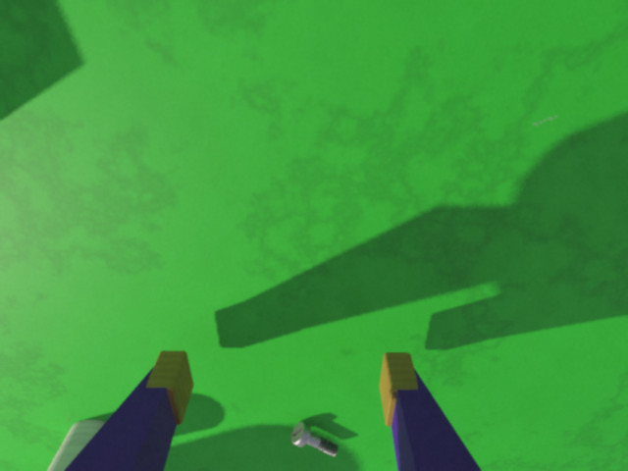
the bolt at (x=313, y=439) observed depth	173 mm
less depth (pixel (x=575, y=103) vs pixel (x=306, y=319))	pixel (x=575, y=103)
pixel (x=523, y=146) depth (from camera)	111 mm
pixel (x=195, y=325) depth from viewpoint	147 mm
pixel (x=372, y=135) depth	110 mm
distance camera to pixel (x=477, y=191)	118 mm
